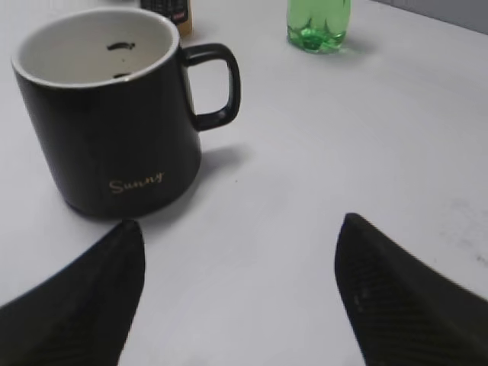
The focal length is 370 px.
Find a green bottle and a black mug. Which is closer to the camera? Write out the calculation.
Green bottle: pixel (317, 22), depth: about 35.1 cm
Black mug: pixel (145, 133), depth: about 19.5 cm
Depths: 19.5 < 35.1
Closer to the camera: black mug
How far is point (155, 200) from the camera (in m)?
0.223
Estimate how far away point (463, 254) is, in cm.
20.4
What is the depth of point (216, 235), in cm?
21.2
